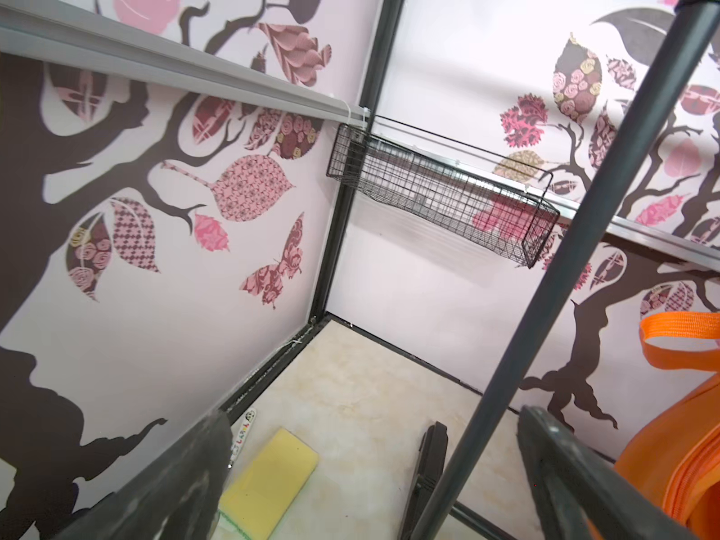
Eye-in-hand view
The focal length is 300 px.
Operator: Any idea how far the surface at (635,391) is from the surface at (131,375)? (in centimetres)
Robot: 87.4 centimetres.
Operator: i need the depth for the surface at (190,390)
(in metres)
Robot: 0.460 metres.
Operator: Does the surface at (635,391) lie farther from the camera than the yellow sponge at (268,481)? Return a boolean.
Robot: True
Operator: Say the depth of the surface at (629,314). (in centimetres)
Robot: 57.7 centimetres.
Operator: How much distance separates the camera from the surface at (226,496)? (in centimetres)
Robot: 37.6 centimetres.
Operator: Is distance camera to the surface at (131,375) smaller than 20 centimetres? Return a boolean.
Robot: False
